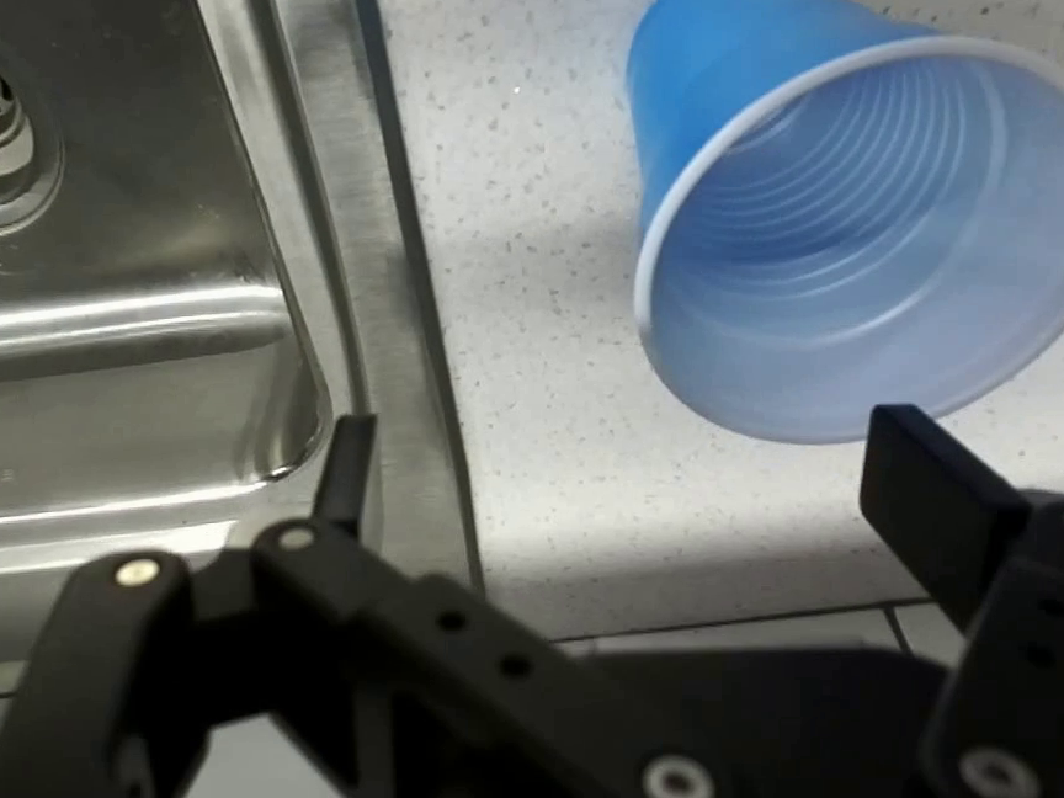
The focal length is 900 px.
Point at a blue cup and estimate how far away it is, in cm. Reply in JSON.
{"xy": [941, 214], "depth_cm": 21.7}
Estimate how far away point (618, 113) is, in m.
0.281
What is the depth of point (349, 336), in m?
0.330
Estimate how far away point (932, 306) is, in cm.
21.6
